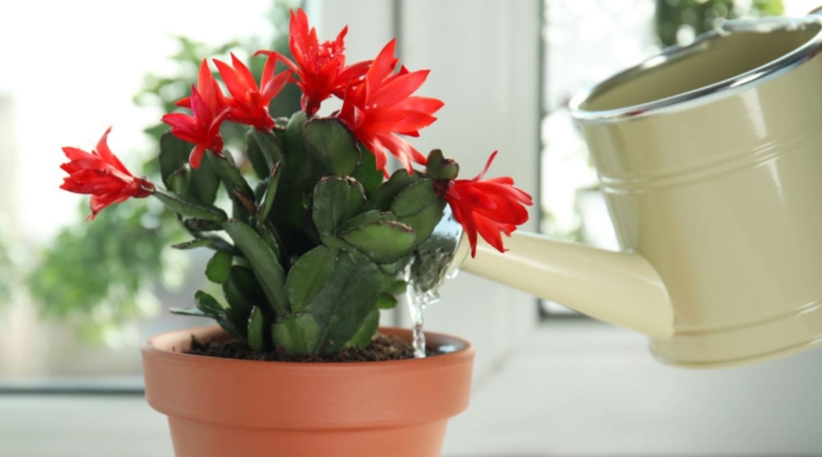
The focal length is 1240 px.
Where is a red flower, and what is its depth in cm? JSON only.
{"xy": [388, 110], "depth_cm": 50.1}
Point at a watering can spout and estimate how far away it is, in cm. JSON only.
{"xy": [579, 280], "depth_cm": 57.1}
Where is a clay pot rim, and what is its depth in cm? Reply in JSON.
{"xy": [305, 387], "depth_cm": 50.6}
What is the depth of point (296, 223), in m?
0.56
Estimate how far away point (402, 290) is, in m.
0.58
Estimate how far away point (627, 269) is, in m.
0.58
